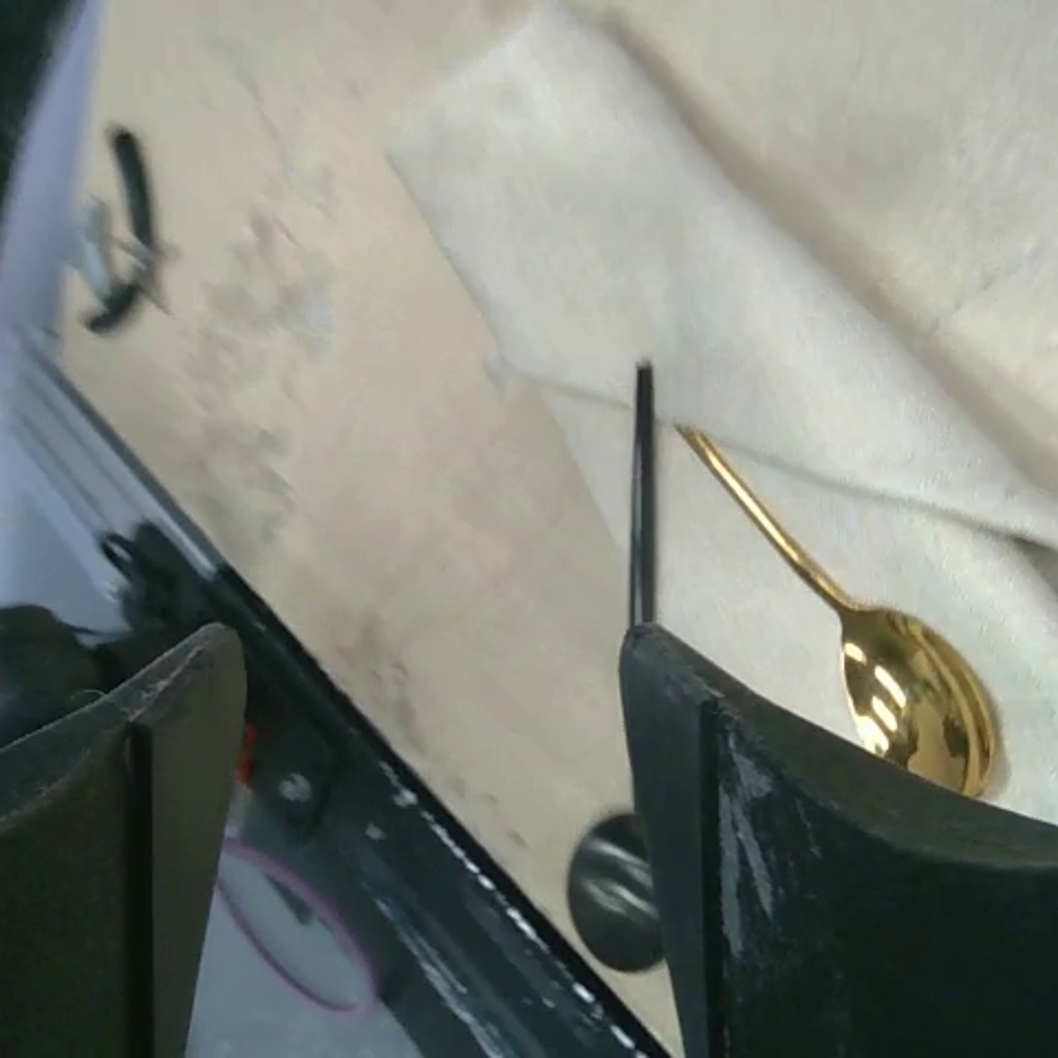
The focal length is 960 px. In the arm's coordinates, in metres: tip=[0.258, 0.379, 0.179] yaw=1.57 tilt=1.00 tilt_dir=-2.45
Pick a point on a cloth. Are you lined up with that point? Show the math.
Cloth: at (627, 265)
Spot straight below the gripper: (832, 524)
Error right in the image ~ -0.061 m
Error up in the image ~ 0.070 m
Image right, in the arm's axes = (cos(yaw), sin(yaw)) = (cos(1.57), sin(1.57)) = (0.001, 1.000)
Image up, in the arm's axes = (-sin(yaw), cos(yaw)) = (-1.000, 0.001)
Move = error right * image right + error up * image up = -0.061 * (0.001, 1.000) + 0.070 * (-1.000, 0.001) = (-0.070, -0.061) m
Goal = tip + move = (0.258, 0.379) + (-0.070, -0.061) = (0.188, 0.318) m
Length of the move = sqrt((-0.070)**2 + (-0.061)**2) = 0.093 m
Lined up (within 0.02 m)? 0.093 >= 0.02, so no
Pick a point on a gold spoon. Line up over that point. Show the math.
Gold spoon: at (913, 688)
Spot straight below the gripper: (832, 524)
Error right in the image ~ 0.024 m
Error up in the image ~ -0.040 m
Image right, in the arm's axes = (cos(yaw), sin(yaw)) = (cos(1.57), sin(1.57)) = (0.001, 1.000)
Image up, in the arm's axes = (-sin(yaw), cos(yaw)) = (-1.000, 0.001)
Move = error right * image right + error up * image up = 0.024 * (0.001, 1.000) + (-0.040) * (-1.000, 0.001) = (0.040, 0.024) m
Goal = tip + move = (0.258, 0.379) + (0.040, 0.024) = (0.298, 0.403) m
Length of the move = sqrt(0.040**2 + 0.024**2) = 0.047 m
Lined up before the move (within 0.02 m)? 0.047 >= 0.02, so no
